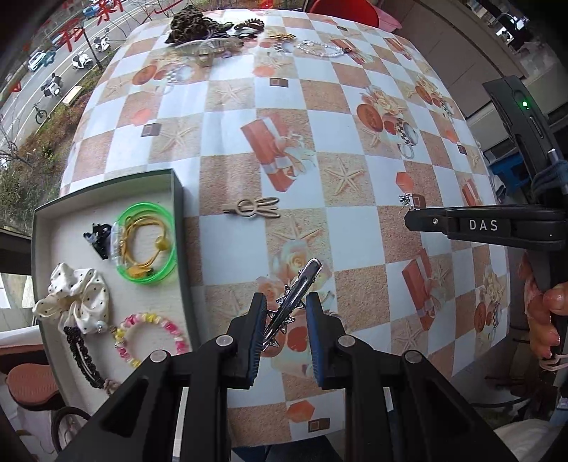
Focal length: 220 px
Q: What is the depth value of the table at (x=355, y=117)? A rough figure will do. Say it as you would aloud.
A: Twenty-five centimetres
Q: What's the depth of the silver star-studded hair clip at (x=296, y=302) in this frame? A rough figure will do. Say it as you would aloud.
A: Twelve centimetres
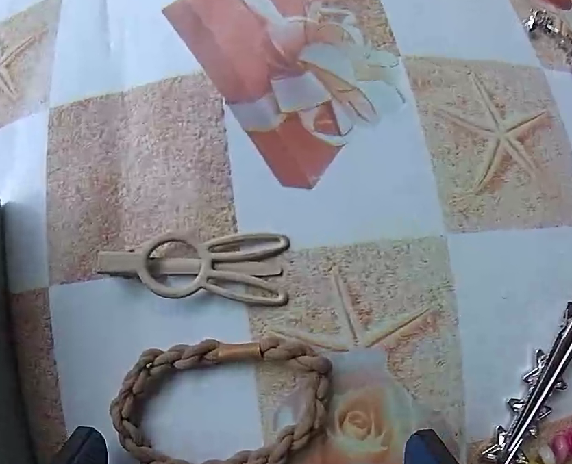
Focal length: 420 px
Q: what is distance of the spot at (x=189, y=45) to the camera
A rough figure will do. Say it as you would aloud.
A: Fourteen centimetres
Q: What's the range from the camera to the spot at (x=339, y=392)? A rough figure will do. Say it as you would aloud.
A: Twelve centimetres
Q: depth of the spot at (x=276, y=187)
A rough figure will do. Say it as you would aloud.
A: Thirteen centimetres
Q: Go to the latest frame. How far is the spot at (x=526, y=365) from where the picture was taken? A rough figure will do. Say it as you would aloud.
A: Twelve centimetres
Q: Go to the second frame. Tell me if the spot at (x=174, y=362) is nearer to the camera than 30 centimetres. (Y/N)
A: Y
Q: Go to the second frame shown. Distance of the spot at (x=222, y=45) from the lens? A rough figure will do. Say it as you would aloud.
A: Fourteen centimetres
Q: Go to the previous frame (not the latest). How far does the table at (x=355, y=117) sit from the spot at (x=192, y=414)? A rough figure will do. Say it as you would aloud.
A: Thirty-three centimetres
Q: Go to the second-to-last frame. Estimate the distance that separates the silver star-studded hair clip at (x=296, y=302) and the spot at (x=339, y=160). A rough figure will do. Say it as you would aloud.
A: Eighteen centimetres
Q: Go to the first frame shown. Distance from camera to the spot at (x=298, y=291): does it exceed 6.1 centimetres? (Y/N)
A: Y
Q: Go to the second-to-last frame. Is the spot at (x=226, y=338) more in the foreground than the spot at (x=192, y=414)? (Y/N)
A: N
